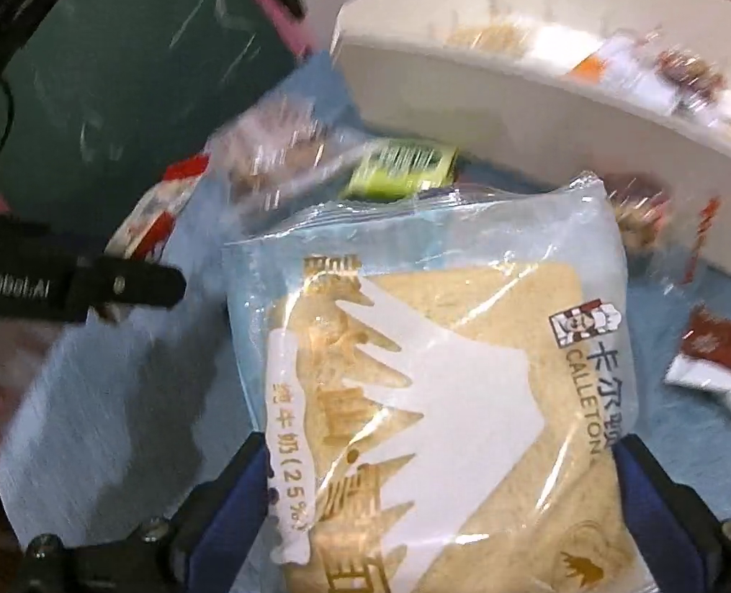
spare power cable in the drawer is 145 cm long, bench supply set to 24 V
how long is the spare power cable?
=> 145 cm
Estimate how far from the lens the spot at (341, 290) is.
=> 12.5 cm
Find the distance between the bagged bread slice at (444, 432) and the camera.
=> 10.5 cm
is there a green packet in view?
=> Yes, there's a bright green packet near the top middle.
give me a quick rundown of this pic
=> A gripper has a clear-wrapped, bread-like snack with Chinese text between its jaws, with other packaged items and a white box on a blue cloth behind it.
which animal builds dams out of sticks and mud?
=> the beaver
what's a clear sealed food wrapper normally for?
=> It keeps food clean and fresh until someone opens it.
